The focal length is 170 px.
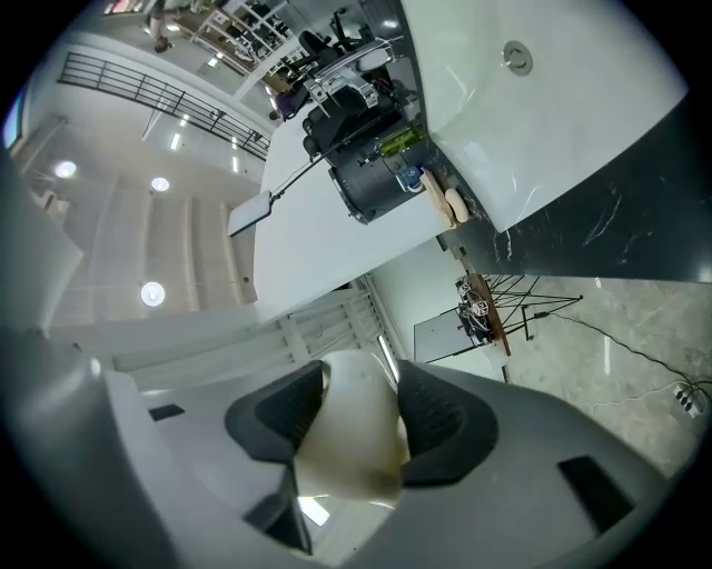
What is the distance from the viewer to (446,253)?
4415 mm

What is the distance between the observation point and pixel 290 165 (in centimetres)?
251.5

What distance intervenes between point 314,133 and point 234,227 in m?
1.238

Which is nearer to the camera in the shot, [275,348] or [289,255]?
[275,348]

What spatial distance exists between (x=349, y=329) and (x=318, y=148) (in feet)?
10.797

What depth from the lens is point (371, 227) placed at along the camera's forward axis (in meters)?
1.115

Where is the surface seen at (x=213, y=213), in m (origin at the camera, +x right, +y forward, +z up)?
(-5.432, 4.952, 2.499)

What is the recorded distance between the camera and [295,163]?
8.032 feet

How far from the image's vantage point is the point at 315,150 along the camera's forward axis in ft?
4.514

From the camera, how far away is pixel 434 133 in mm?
317

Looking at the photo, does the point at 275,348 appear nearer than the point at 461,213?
No

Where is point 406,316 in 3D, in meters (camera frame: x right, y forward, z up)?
(1.484, 4.888, -1.087)

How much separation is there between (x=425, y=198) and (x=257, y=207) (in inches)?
47.17

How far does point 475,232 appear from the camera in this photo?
0.398 metres

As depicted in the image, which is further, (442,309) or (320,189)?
(442,309)

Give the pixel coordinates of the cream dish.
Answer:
(350, 427)

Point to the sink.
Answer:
[555,101]

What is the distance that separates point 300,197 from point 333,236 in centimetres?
93.0

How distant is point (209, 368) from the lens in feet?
3.858
